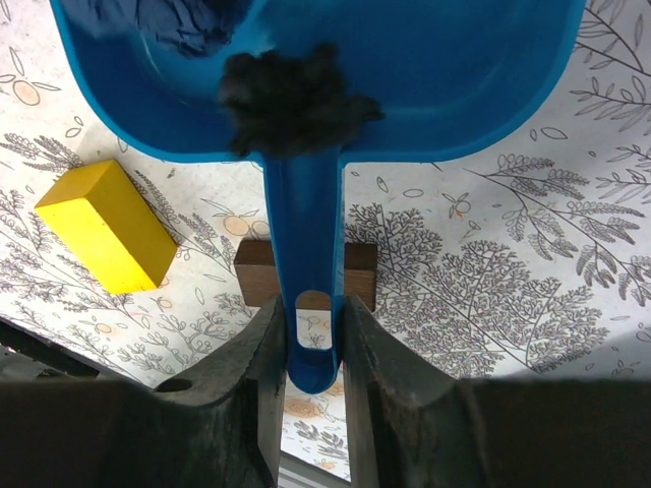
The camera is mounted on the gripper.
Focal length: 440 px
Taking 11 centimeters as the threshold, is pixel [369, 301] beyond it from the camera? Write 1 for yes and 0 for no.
1
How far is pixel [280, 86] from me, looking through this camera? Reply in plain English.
Its depth is about 11.6 centimeters.
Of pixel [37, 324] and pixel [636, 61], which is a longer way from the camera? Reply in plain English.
That would be pixel [37, 324].
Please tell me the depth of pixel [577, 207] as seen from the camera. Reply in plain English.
Depth: 16.4 centimeters.
